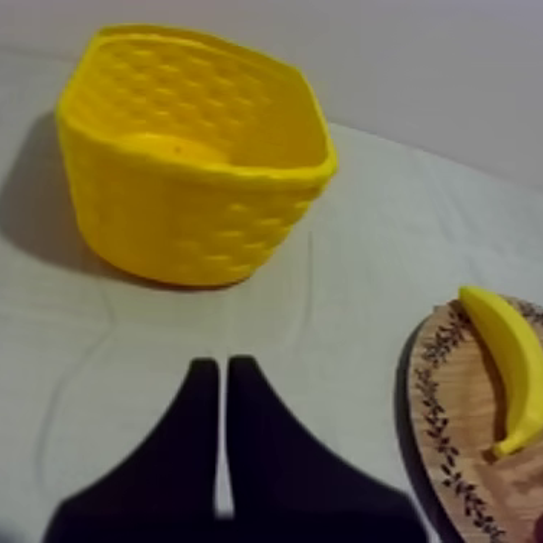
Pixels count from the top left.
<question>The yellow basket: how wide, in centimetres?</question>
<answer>17.5 cm</answer>
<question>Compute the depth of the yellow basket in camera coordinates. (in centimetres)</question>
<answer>33.6 cm</answer>
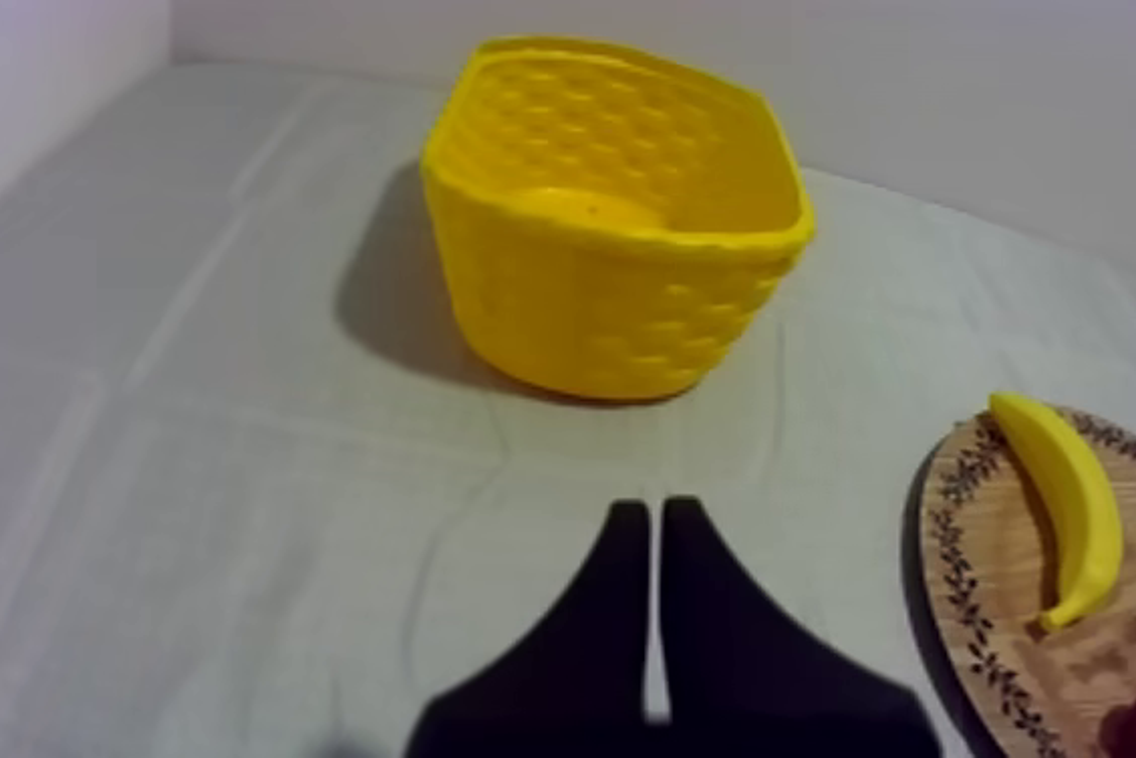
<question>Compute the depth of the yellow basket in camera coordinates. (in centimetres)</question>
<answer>52.2 cm</answer>
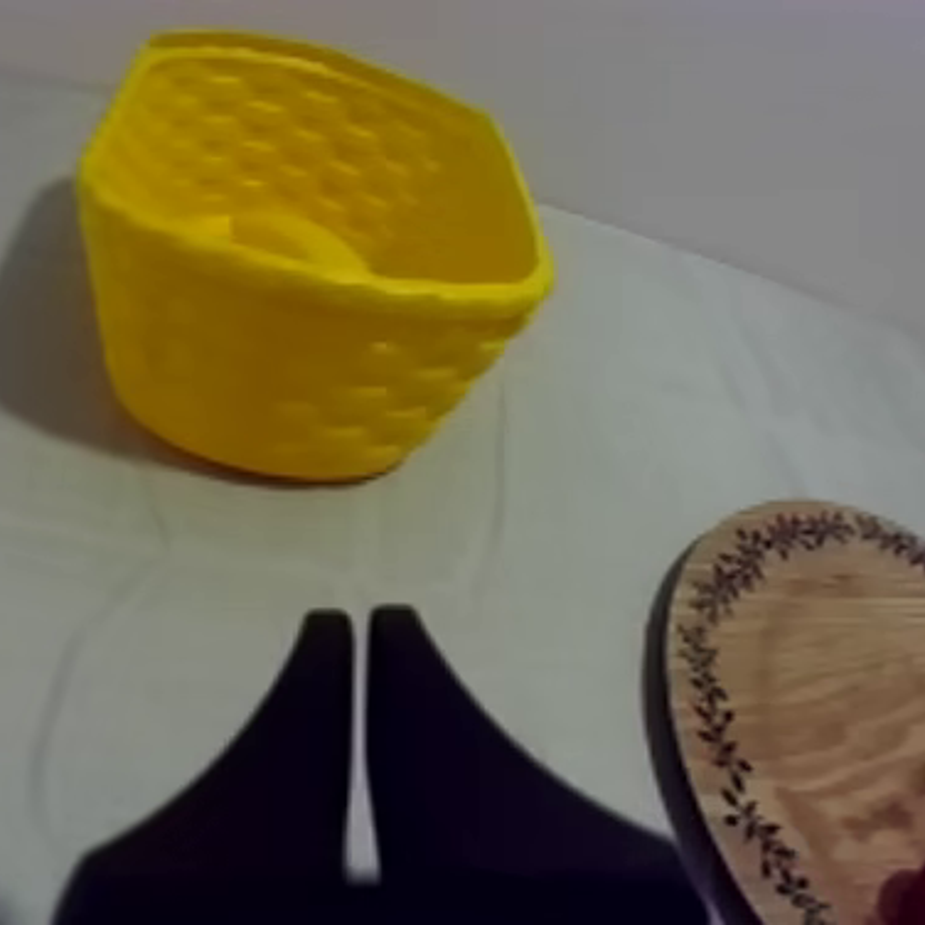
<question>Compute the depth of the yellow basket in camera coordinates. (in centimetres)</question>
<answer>32.4 cm</answer>
